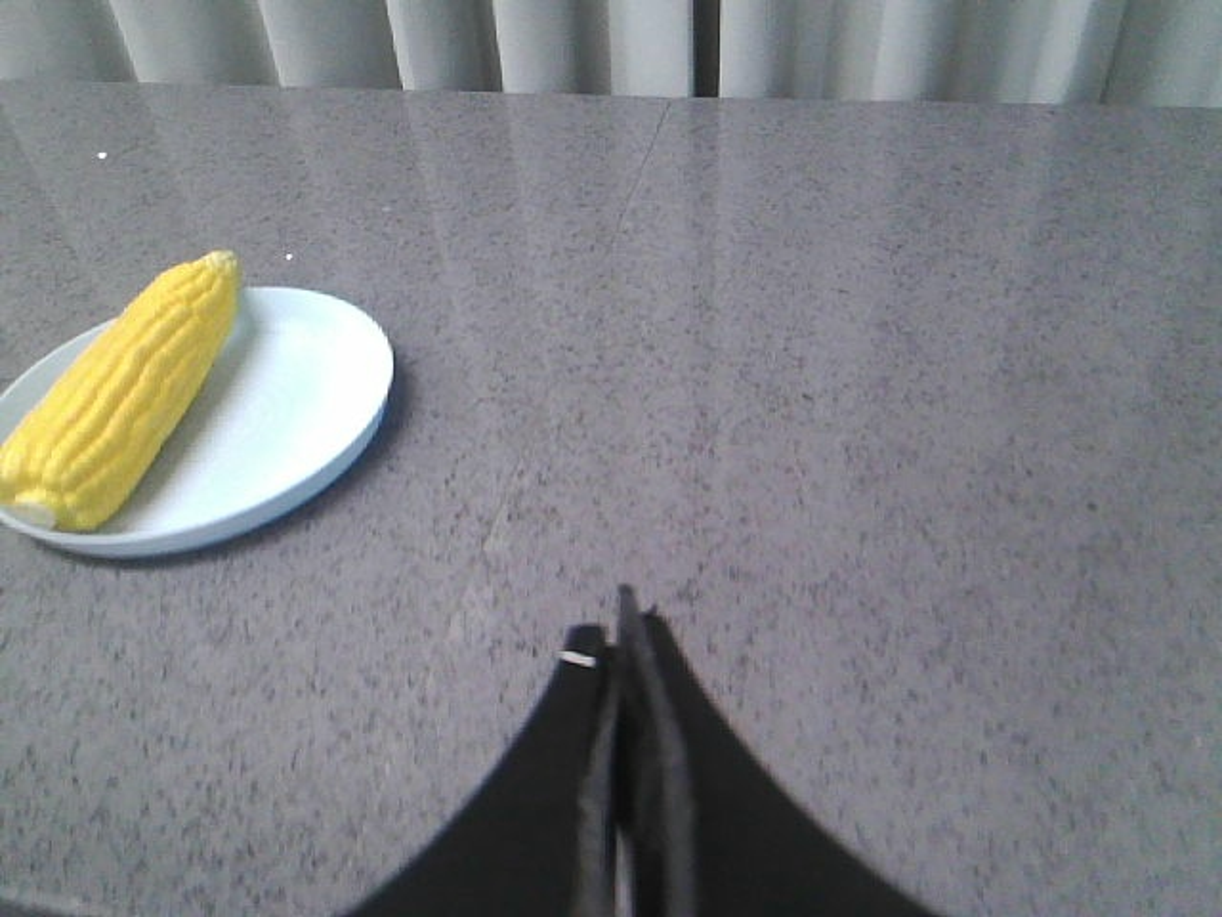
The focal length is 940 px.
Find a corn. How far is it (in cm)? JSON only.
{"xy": [121, 392], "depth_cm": 40.0}
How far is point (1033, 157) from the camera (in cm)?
61.2
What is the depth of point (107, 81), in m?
0.87
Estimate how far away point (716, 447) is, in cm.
41.6
